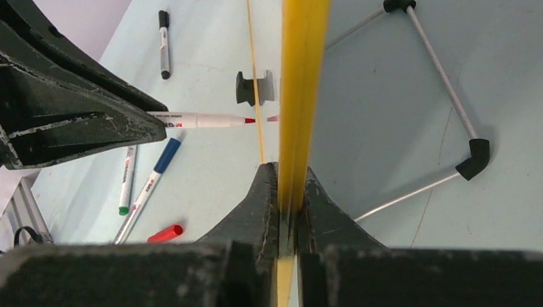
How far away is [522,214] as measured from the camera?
195mm

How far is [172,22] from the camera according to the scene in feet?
1.863

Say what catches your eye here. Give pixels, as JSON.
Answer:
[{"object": "wire stand", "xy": [475, 160]}]

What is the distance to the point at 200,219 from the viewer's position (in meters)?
0.374

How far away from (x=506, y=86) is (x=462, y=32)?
0.052 meters

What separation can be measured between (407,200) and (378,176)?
2.6 cm

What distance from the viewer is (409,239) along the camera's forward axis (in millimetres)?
231

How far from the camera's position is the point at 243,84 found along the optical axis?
1.179ft

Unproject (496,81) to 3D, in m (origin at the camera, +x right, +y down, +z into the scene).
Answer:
(0.134, -0.042, 0.223)

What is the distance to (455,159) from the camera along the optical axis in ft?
0.743

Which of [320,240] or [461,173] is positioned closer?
[320,240]

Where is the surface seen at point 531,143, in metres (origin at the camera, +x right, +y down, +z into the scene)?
(0.139, -0.005, 0.201)

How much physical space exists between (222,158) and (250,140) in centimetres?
3.9

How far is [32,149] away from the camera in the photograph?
0.760ft

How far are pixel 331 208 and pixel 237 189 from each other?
0.840ft

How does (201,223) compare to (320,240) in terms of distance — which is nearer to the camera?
(320,240)

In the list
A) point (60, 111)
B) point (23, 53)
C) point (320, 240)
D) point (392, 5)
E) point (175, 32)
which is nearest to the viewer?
point (320, 240)

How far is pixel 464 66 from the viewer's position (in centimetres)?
24.0
